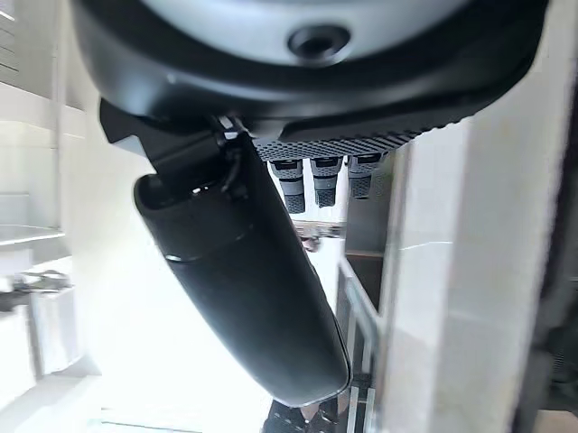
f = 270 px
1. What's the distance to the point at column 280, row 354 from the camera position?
The depth of the point at column 280, row 354 is 0.075 m.
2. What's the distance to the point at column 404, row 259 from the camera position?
The depth of the point at column 404, row 259 is 0.251 m.
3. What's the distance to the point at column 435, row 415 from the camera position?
The depth of the point at column 435, row 415 is 0.193 m.
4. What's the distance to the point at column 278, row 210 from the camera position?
The depth of the point at column 278, row 210 is 0.064 m.
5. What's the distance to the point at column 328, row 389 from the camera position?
The depth of the point at column 328, row 389 is 0.092 m.
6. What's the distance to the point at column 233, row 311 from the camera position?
The depth of the point at column 233, row 311 is 0.067 m.
